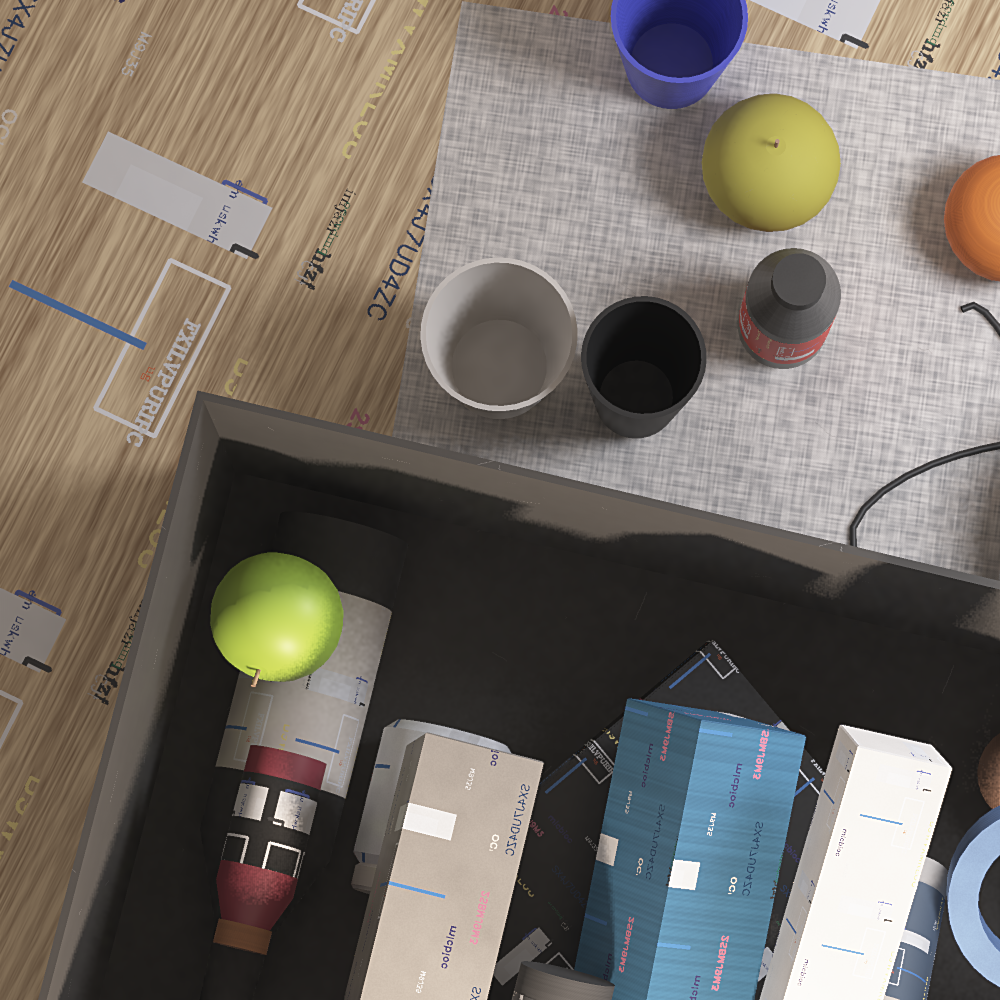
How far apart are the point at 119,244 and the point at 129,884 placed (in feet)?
1.248

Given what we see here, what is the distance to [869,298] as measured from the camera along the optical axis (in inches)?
79.91

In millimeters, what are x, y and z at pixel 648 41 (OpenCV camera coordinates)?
(89, -276, 2052)

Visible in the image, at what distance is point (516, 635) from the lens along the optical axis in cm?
199.4

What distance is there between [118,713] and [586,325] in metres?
0.418

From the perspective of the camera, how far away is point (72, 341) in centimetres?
202.7

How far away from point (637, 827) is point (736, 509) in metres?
0.271

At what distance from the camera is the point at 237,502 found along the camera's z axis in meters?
2.007

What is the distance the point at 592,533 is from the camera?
1918 mm

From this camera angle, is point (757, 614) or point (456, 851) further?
point (757, 614)

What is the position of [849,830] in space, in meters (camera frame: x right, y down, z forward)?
(0.178, 0.168, 1.736)

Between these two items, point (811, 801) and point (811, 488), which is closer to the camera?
point (811, 801)

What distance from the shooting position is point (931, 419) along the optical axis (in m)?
2.018

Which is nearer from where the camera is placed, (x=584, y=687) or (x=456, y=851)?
(x=456, y=851)

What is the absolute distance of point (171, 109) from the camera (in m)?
2.050

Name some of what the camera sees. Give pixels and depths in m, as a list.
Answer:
- bottle (265, 845): 1.854 m

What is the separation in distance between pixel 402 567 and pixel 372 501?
55mm

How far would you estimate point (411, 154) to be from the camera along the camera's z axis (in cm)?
204.5
